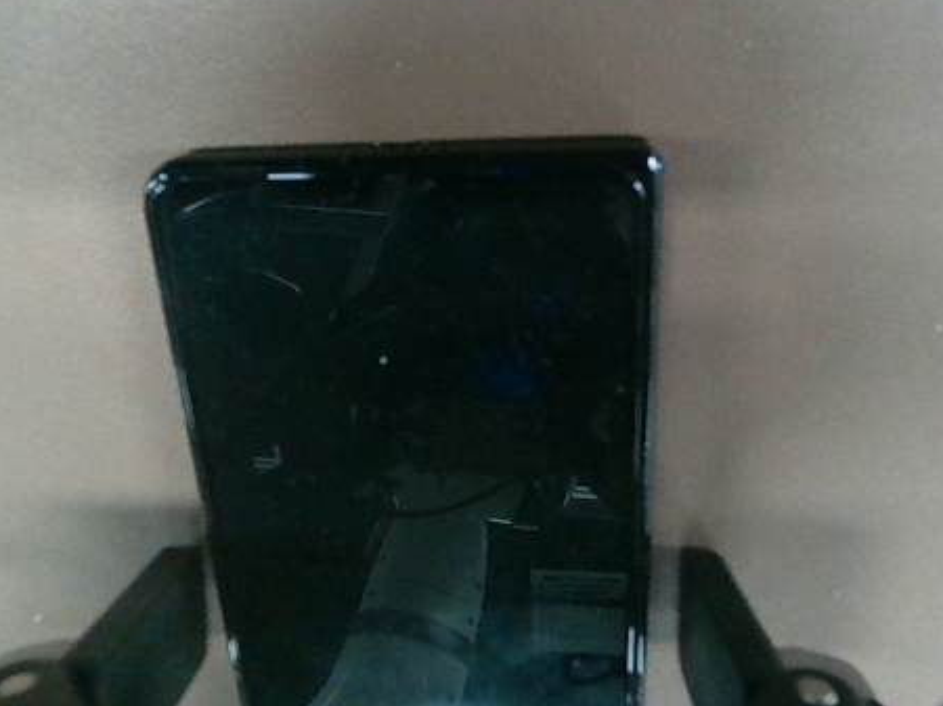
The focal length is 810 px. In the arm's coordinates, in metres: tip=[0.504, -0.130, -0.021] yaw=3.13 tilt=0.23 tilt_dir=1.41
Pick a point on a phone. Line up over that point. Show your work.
Phone: at (409, 325)
Spot straight below the gripper: (448, 572)
Gap right in the picture: about -0.002 m
Gap up in the picture: about 0.066 m
Picture right, in the arm's axes = (cos(yaw), sin(yaw)) = (cos(3.13), sin(3.13)) = (-1.000, 0.012)
Picture up, in the arm's axes = (-sin(yaw), cos(yaw)) = (-0.012, -1.000)
Move = gap right * picture right + gap up * picture up = -0.002 * (-1.000, 0.012) + 0.066 * (-0.012, -1.000) = (0.001, -0.066) m
New position = tip + move = (0.504, -0.130) + (0.001, -0.066) = (0.505, -0.196) m
Distance to move = sqrt(0.001^2 + (-0.066)^2) = 0.066 m
Lined up before the move (within 0.02 m)? 0.066 >= 0.02, so no
